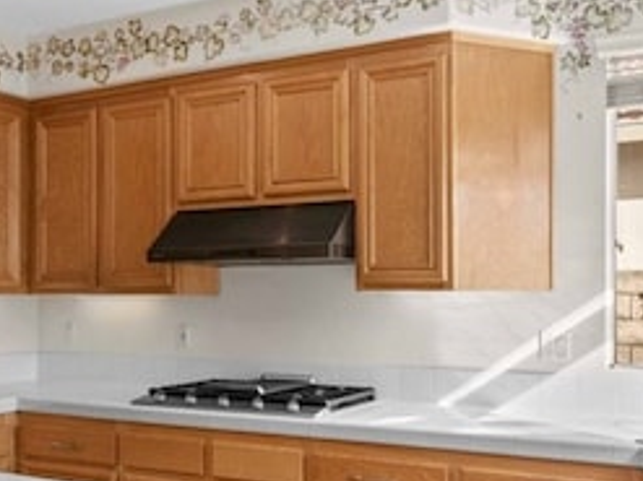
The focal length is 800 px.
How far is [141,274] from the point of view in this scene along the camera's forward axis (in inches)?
141

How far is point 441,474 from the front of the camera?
2524 millimetres

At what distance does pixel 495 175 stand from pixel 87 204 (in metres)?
1.92

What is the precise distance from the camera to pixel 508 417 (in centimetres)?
284

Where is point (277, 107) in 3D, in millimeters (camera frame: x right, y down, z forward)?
(-163, -519, 3266)

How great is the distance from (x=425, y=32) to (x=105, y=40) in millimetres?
1626

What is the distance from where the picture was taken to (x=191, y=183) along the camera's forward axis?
3467 mm

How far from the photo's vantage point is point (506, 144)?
2951 millimetres

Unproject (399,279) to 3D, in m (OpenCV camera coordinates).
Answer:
(0.30, 0.15, 2.92)

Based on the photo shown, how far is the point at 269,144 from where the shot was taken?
3.27m

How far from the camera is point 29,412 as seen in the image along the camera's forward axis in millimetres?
3432

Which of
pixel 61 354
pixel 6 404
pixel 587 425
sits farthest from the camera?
pixel 61 354

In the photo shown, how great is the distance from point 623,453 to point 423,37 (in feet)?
5.26

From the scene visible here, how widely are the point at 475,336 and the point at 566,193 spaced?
2.14 feet

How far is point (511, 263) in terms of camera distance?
2.91 metres

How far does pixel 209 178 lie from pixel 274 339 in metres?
0.76

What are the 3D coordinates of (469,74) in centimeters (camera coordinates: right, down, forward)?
(55, -59, 291)

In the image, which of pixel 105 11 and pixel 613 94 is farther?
pixel 105 11

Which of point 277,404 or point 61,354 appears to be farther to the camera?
point 61,354

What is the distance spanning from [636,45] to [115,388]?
2681mm

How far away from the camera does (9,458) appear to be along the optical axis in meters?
3.42

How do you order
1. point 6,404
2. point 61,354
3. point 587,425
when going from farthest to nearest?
point 61,354, point 6,404, point 587,425

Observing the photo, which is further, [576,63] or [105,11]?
[105,11]
